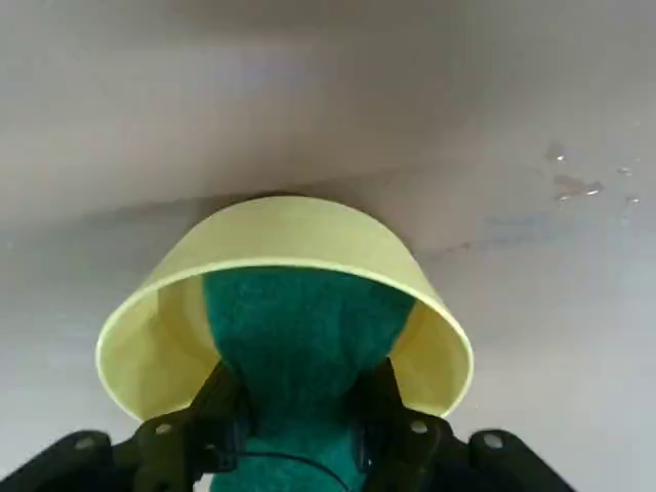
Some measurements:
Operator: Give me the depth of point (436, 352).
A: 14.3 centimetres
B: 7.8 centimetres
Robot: A
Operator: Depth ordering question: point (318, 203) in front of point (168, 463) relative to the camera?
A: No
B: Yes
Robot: A
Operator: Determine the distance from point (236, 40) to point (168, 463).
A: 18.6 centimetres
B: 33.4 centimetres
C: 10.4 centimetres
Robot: C
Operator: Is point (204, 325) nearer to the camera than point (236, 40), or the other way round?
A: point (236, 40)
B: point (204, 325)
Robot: A
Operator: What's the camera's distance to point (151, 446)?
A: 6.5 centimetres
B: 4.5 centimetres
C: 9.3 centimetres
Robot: C
